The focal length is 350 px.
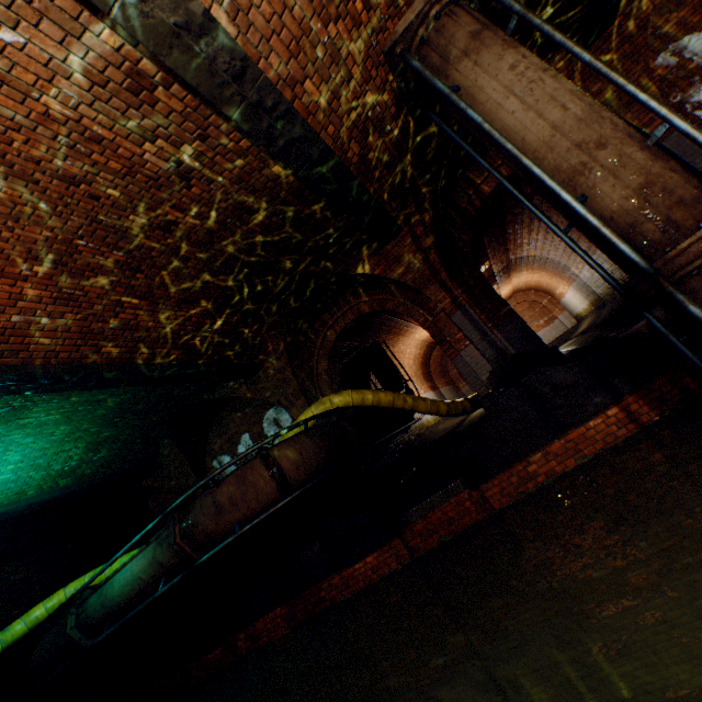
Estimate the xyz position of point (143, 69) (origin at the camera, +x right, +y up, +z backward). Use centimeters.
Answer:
(-188, 254, -317)

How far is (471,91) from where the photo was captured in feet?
14.5

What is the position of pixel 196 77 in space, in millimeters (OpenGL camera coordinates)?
(-1446, 2567, -3293)

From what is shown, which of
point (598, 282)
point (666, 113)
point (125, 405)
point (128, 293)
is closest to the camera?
point (666, 113)

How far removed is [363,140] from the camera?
5445 millimetres

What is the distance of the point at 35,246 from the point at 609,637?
9360 mm

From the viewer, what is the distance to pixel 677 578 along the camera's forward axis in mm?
4867

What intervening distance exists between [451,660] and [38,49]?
9.49m

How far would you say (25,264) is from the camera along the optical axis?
13.8 feet

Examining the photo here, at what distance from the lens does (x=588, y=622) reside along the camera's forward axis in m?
5.30

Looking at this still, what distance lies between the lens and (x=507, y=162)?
4539 millimetres

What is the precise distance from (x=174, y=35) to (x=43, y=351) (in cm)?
451

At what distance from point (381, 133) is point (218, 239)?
3.11 meters

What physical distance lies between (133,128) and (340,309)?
21.2 ft

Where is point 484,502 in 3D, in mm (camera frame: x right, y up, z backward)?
(2334, -2661, -6148)

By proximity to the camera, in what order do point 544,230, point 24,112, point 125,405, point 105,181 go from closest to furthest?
point 24,112 < point 105,181 < point 125,405 < point 544,230

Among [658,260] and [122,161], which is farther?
[122,161]

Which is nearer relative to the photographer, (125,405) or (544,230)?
(125,405)

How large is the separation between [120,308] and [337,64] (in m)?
4.64

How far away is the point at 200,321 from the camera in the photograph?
22.8ft

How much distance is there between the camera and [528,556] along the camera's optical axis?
5836 mm

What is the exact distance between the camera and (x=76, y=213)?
4102mm

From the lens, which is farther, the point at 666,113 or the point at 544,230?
the point at 544,230
